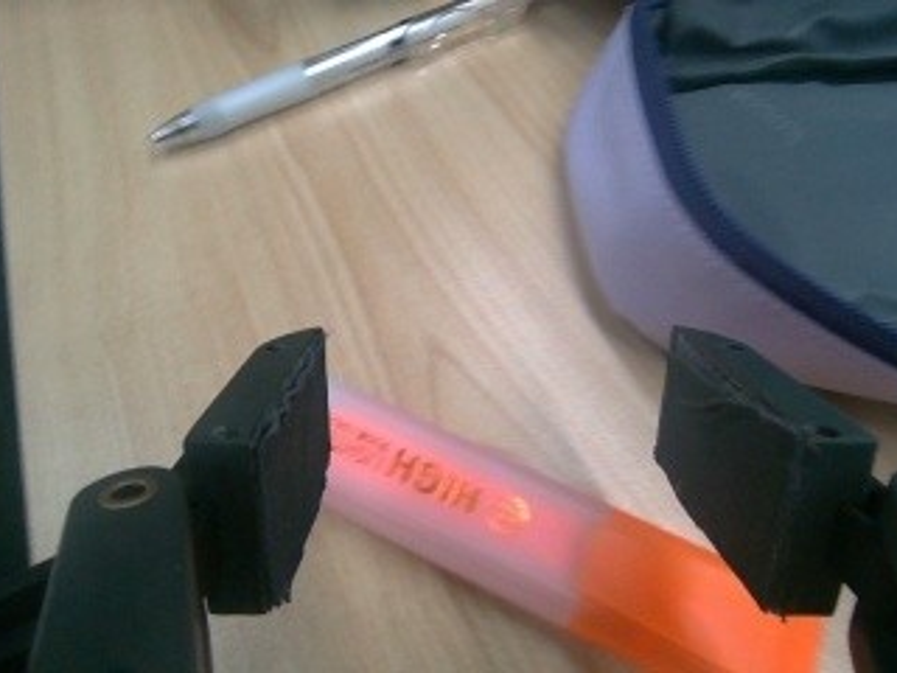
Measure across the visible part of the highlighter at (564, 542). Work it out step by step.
Real size ≈ 2.3 cm
Endpoints: (533, 614), (586, 496)
Apparent size = √((586 - 533)² + (614 - 496)²) = 129 px
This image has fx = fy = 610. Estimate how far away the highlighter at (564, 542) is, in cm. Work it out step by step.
Distance = focal length · real size / apparent size = 610 · 2.3 / 129 = 10.9 cm
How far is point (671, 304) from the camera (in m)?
0.131
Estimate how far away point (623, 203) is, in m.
0.138
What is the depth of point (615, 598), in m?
0.104
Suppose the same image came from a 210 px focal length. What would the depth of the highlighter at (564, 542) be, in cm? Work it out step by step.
Distance = focal length · real size / apparent size = 210 · 2.3 / 129 = 3.7 cm
